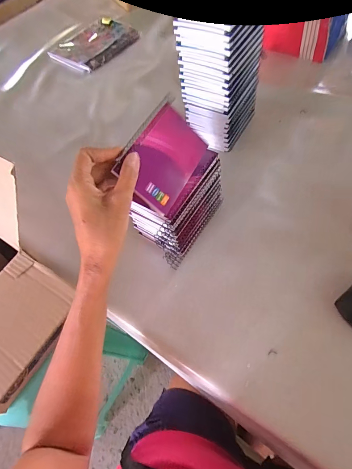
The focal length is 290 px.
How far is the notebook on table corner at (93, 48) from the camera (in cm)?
77.4
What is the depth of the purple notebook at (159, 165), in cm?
35.3
